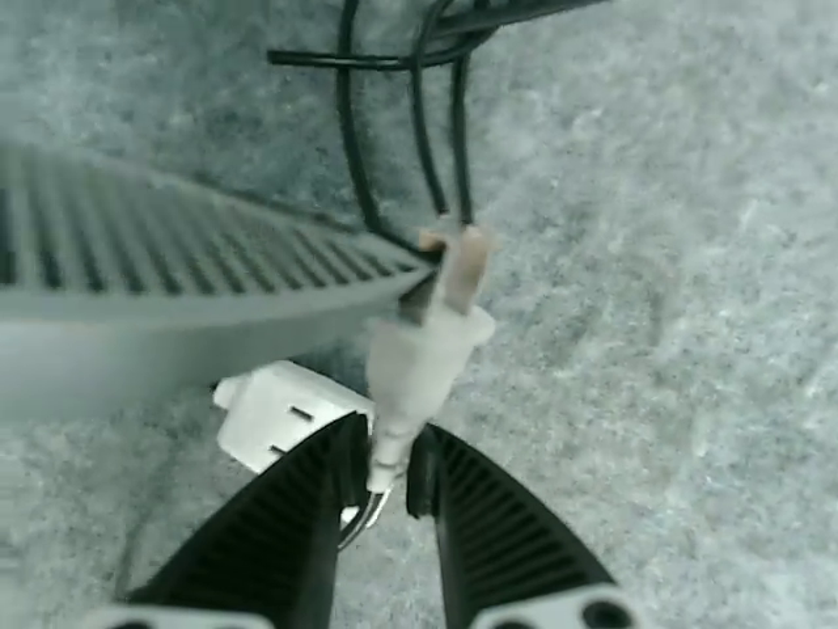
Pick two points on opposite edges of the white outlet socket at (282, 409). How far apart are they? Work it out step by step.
Actual size ~ 3.6 cm
Opposite edges: (217, 434), (345, 387)
Size in the image = sqrt((345 - 217)**2 + (434 - 387)**2) = 136 px
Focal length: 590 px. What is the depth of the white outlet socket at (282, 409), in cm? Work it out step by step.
Distance from the camera = focal length * actual size / size in the image = 590 * 3.6 / 136 = 15.6 cm
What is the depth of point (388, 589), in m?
0.178
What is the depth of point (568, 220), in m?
0.176
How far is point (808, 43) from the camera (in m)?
0.177
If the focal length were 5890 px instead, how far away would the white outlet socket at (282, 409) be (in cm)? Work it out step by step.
Distance from the camera = focal length * actual size / size in the image = 5890 * 3.6 / 136 = 155.9 cm
